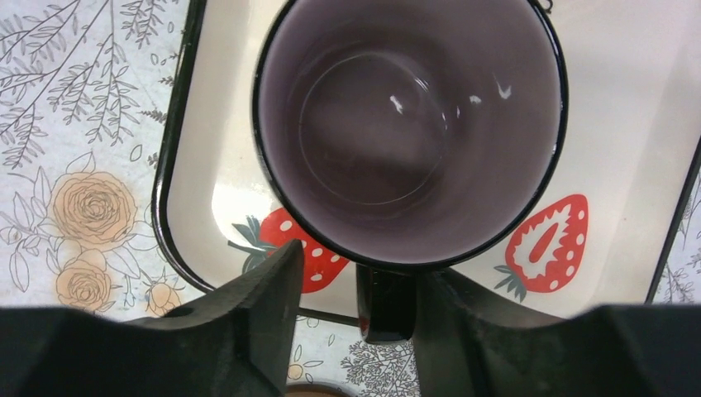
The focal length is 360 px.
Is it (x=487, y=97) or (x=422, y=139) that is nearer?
(x=487, y=97)

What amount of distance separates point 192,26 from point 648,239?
261 mm

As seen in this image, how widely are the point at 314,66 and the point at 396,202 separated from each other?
0.235 feet

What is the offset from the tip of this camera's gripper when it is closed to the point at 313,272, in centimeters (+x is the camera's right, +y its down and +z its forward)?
(-2.0, 1.8, 3.7)

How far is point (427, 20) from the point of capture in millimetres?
129

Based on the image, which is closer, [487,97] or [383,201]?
[487,97]

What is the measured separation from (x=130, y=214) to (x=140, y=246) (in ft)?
0.055

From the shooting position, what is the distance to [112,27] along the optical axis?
0.167 m

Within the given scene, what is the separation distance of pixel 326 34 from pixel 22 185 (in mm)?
166

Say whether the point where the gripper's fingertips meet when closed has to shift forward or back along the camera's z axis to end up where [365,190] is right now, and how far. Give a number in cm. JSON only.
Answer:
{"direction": "forward", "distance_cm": 2.4}

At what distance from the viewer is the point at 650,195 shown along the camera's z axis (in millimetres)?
200

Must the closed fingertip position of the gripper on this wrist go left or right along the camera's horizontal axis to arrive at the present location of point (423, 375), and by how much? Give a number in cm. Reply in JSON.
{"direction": "right", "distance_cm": 2.2}

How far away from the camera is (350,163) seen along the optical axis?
17.1 cm

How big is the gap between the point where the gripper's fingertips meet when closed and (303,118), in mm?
64

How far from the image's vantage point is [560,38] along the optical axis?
18.6cm

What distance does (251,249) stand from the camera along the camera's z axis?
7.22 inches

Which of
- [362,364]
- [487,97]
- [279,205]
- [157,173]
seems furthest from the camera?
[362,364]

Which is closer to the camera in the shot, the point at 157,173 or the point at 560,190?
the point at 157,173

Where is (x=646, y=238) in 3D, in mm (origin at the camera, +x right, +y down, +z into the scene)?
(165, 20, 200)

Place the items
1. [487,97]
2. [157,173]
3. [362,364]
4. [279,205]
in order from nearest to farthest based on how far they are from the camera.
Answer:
1. [487,97]
2. [157,173]
3. [279,205]
4. [362,364]

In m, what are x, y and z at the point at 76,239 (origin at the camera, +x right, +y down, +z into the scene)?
(-0.140, 0.019, 0.179)

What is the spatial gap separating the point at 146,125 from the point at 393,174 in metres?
0.124

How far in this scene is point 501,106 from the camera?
0.126m

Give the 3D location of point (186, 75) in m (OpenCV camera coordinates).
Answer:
(-0.074, -0.056, 0.158)

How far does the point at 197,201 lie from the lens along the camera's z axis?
176mm

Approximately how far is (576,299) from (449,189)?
0.400 ft

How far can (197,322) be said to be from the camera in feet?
0.214
